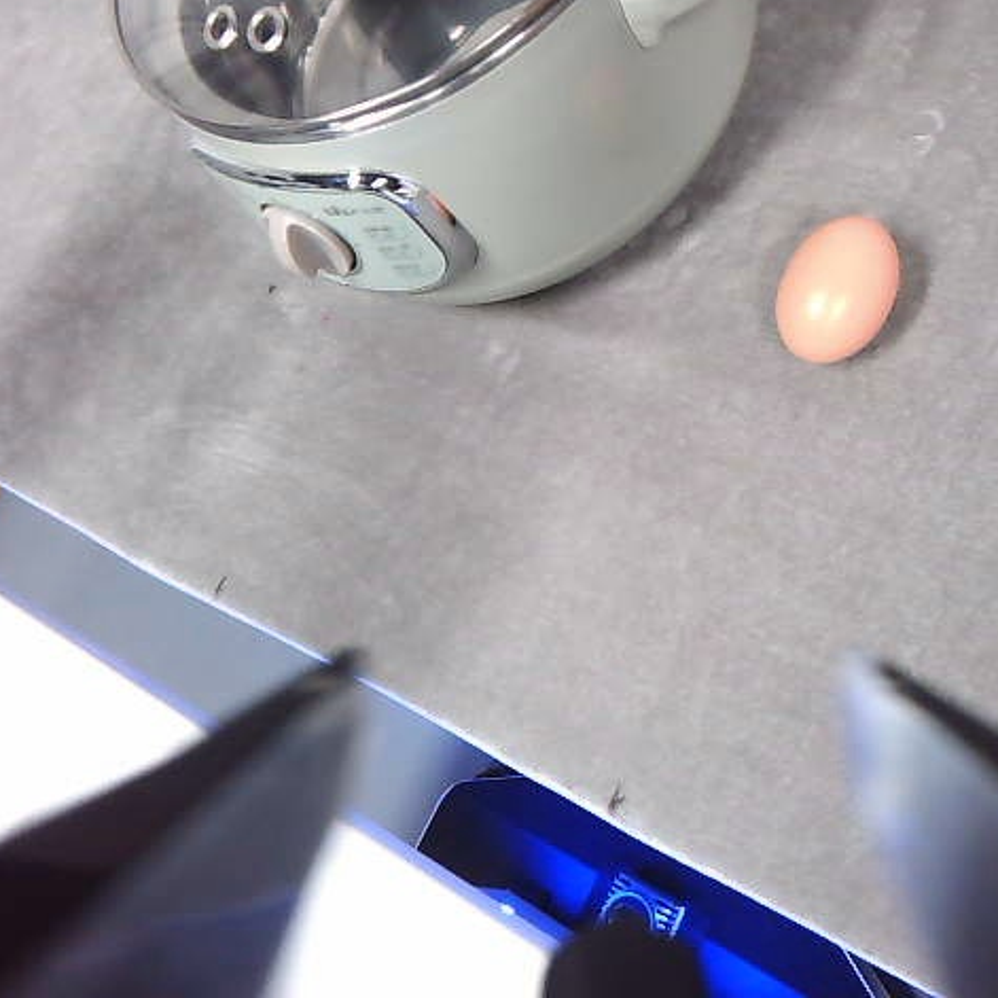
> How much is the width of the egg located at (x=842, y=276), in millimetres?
The egg located at (x=842, y=276): about 43 millimetres.
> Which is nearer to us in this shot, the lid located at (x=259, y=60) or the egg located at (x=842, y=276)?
The egg, I think.
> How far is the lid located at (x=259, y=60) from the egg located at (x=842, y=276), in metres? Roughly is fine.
Estimated: 0.27 metres.
